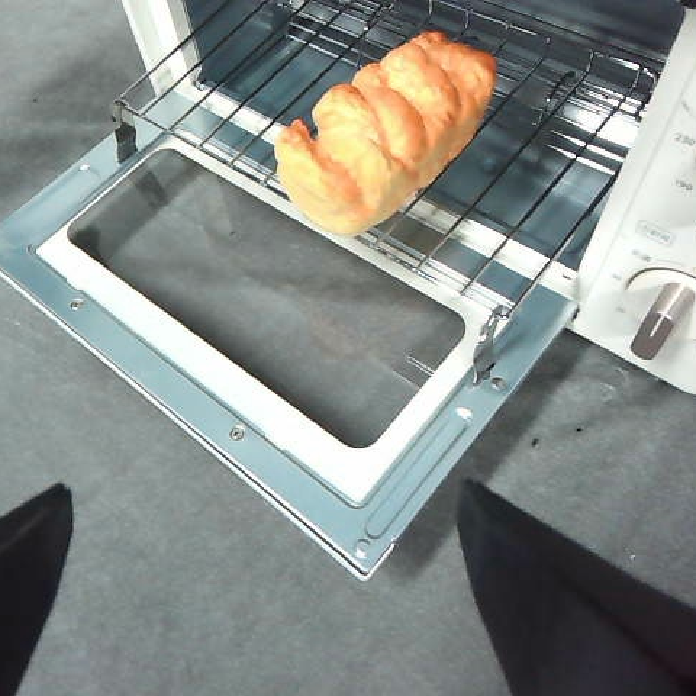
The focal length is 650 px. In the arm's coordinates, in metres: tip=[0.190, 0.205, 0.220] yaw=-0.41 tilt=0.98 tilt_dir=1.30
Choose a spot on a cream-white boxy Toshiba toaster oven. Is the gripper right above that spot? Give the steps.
Cream-white boxy Toshiba toaster oven: at (337, 366)
Where the gripper would land: (352, 668)
Gap right in the image ≈ 0.003 m
Gap up in the image ≈ 0.149 m
Image right, in the arm's axes = (cos(yaw), sin(yaw)) = (cos(-0.41), sin(-0.41)) = (0.917, -0.399)
Image up, in the arm's axes = (-sin(yaw), cos(yaw)) = (0.399, 0.917)
Move = gap right × image right + gap up × image up = 0.003 × (0.917, -0.399) + 0.149 × (0.399, 0.917) = (0.062, 0.135) m
New position = tip + move = (0.190, 0.205) + (0.062, 0.135) = (0.252, 0.340) m
Distance to move = √(0.062² + 0.135²) = 0.149 m
Lined up (within 0.02 m)? 0.149 ≥ 0.02, so no
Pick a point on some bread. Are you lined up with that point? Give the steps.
Bread: at (392, 126)
Where the gripper would land: (352, 668)
Gap right in the image ≈ 0.039 m
Gap up in the image ≈ 0.183 m
Image right, in the arm's axes = (cos(yaw), sin(yaw)) = (cos(-0.41), sin(-0.41)) = (0.917, -0.399)
Image up, in the arm's axes = (-sin(yaw), cos(yaw)) = (0.399, 0.917)
Move = gap right × image right + gap up × image up = 0.039 × (0.917, -0.399) + 0.183 × (0.399, 0.917) = (0.109, 0.152) m
New position = tip + move = (0.190, 0.205) + (0.109, 0.152) = (0.299, 0.357) m
Distance to move = √(0.109² + 0.152²) = 0.187 m
Lined up (within 0.02 m)? 0.187 ≥ 0.02, so no
